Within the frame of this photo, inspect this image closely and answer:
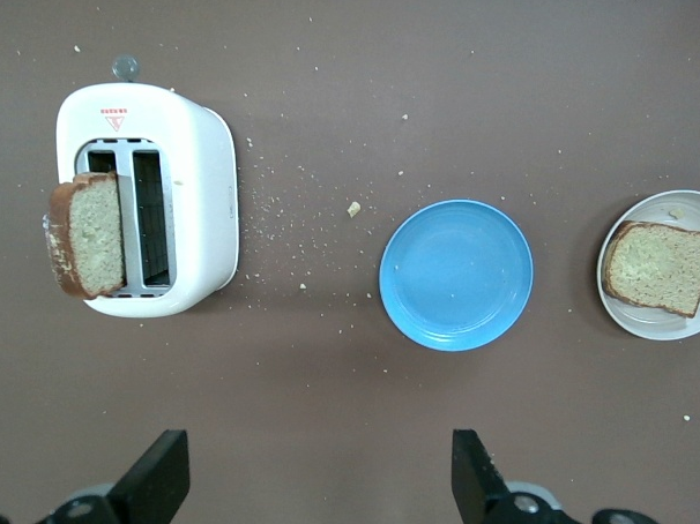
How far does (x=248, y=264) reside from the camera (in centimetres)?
59.2

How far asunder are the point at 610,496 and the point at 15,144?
3.130ft

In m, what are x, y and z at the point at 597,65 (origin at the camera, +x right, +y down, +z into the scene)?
(0.309, -0.245, 0.557)

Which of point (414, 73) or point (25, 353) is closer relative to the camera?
point (414, 73)

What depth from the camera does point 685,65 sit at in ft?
1.831

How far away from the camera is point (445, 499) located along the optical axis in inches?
25.58

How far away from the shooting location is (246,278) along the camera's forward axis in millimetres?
595

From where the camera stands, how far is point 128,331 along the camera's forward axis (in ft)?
1.983

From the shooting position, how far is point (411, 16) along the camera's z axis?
54.7cm

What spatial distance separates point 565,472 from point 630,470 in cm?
9.5

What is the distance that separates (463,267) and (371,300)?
0.426ft

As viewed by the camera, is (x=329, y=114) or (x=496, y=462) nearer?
(x=329, y=114)

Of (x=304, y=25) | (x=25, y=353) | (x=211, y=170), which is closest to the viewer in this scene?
(x=211, y=170)

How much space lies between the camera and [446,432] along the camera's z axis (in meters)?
0.633

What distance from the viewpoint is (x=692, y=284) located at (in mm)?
574

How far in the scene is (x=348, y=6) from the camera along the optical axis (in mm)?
544

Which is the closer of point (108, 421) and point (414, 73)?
point (414, 73)

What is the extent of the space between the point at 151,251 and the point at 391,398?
1.220 feet

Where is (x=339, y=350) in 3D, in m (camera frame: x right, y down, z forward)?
(-0.015, 0.121, 0.612)

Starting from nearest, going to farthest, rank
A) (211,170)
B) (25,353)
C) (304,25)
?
(211,170) < (304,25) < (25,353)

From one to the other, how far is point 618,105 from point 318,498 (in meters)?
0.674

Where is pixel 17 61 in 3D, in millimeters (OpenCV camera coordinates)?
(-407, -245, 549)

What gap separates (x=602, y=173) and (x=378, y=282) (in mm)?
323
